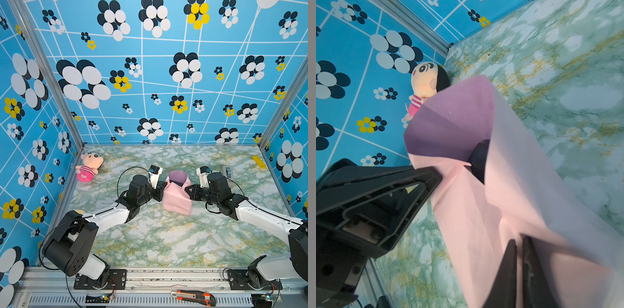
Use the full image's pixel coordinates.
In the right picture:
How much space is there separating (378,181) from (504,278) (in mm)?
117

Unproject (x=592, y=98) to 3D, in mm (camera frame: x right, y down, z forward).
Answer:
(167, -72, 201)

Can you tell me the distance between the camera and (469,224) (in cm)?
12.9

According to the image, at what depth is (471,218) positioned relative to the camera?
0.422 feet

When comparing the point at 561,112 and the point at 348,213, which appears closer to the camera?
the point at 348,213

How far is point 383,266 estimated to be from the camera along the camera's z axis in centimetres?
55.4

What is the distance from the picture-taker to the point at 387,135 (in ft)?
2.233

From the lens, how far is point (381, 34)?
0.648 metres

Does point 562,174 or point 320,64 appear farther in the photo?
point 320,64

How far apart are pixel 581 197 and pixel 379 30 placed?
0.749m

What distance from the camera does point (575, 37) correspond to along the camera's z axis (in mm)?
250

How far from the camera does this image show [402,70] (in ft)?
2.249

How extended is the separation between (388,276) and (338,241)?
0.445 meters

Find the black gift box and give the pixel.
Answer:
(479,160)

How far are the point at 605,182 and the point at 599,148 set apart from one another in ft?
0.131

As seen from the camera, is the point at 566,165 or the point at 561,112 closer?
the point at 566,165

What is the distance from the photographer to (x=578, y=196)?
0.186m

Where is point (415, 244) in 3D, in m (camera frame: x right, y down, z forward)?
(-0.119, 0.199, 0.458)
